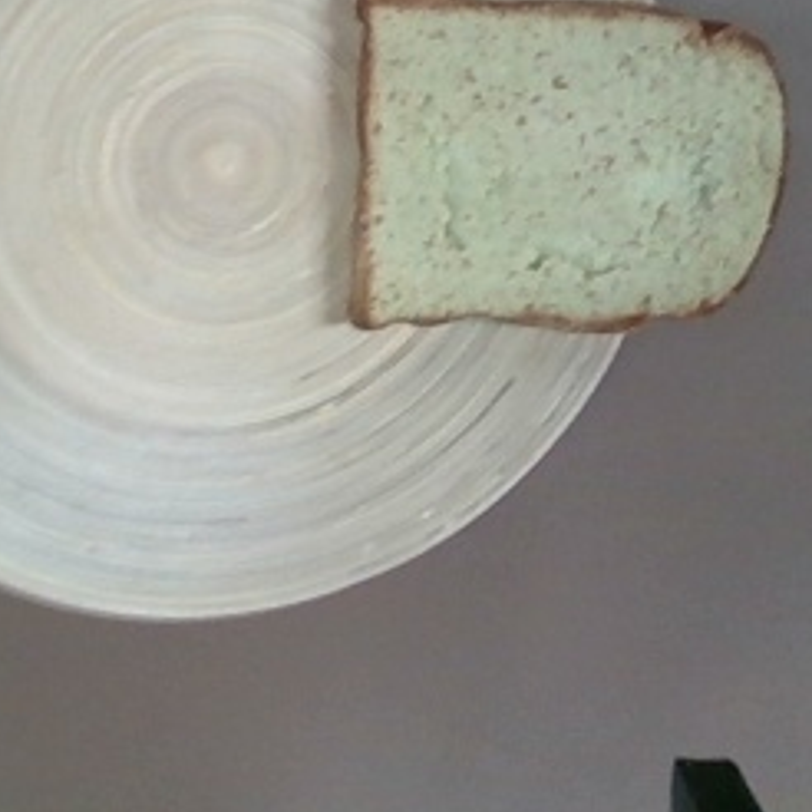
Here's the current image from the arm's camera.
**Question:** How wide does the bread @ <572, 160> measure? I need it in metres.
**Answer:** 0.141

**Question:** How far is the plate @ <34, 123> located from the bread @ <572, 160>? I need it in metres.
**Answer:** 0.174

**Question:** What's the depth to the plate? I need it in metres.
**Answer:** 0.404

